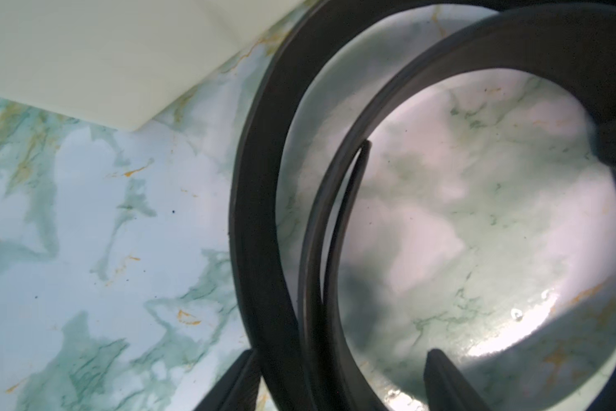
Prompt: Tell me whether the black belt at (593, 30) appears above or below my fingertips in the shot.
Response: above

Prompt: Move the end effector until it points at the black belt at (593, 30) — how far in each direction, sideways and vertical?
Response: 83 mm right, 96 mm up

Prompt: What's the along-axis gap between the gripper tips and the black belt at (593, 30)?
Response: about 41 mm

